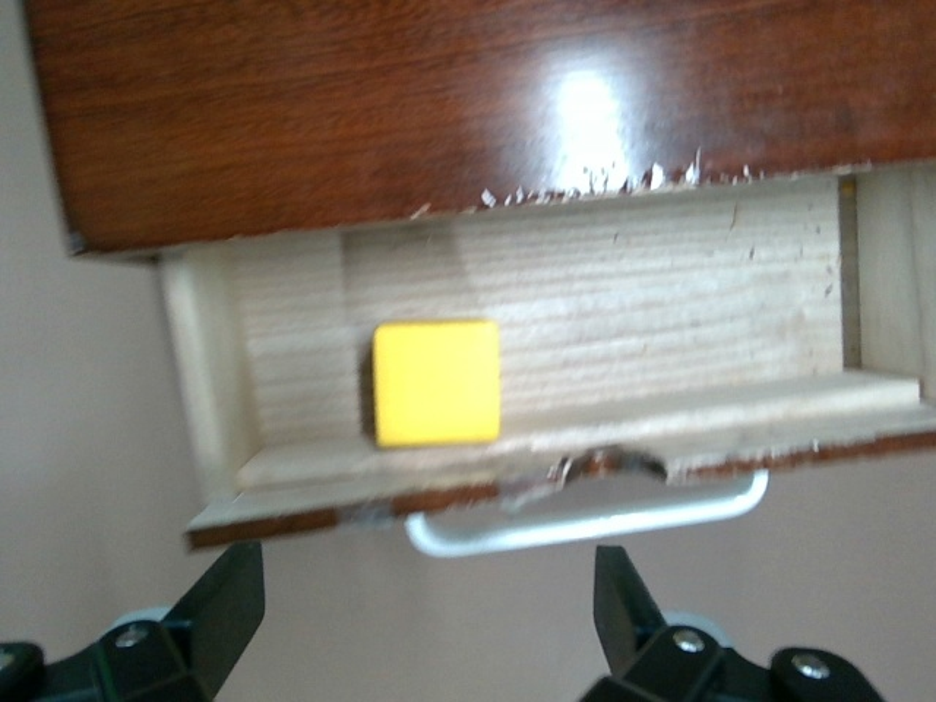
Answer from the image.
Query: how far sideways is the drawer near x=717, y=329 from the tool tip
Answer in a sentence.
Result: The sideways correction needed to align the end effector with the drawer near x=717, y=329 is 13.4 cm to the right.
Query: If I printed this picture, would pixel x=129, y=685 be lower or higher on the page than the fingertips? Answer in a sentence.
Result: In the picture, pixel x=129, y=685 appears lower than the fingertips.
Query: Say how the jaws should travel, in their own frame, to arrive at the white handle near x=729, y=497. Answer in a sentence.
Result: The fingertips will meet the white handle near x=729, y=497 after a gripper-frame move of 13.5 cm to the right, 2.1 cm down and 10.2 cm forward.
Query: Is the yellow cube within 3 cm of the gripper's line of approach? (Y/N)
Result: N.
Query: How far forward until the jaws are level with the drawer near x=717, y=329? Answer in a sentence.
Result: Moving straight along its axis, the tool tip reaches the level of the drawer near x=717, y=329 after 12.2 cm.
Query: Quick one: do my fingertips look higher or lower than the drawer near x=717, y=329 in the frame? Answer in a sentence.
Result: The fingertips are lower in the frame.
